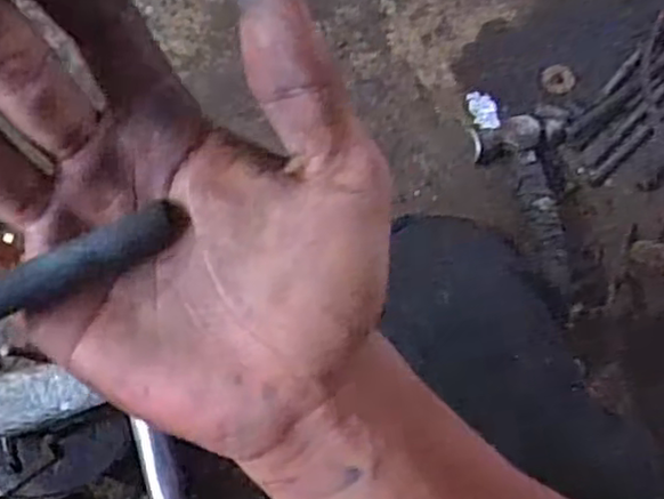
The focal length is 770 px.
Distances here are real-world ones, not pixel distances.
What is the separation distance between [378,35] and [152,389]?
0.91 metres

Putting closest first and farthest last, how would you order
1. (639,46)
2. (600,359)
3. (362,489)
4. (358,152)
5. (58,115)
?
(58,115), (358,152), (362,489), (600,359), (639,46)

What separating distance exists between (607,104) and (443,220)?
0.848ft

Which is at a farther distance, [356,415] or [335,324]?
[356,415]

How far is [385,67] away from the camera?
1.04 metres

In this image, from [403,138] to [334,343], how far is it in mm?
831

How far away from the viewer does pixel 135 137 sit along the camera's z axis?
208 millimetres

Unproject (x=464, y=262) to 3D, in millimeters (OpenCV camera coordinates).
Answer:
(156, 17, 947)

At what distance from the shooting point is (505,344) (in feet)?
2.91

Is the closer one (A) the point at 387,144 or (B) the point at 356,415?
(B) the point at 356,415

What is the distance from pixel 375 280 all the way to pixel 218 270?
0.04 meters

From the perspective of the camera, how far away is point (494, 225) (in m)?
0.94

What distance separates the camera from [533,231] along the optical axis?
91.7 cm

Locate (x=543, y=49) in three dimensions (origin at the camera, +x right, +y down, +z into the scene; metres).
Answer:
(0.273, -0.260, 1.068)

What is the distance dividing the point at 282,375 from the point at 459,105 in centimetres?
86.5

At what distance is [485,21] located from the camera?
3.540 ft

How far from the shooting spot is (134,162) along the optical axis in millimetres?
209

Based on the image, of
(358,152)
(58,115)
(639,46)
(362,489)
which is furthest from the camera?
(639,46)

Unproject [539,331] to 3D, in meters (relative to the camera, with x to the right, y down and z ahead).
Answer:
(0.225, 0.092, 0.873)

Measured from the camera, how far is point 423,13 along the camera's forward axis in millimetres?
1070

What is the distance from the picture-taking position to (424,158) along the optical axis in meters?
1.01

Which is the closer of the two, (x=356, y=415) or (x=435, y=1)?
(x=356, y=415)

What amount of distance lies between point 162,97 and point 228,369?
0.252 feet
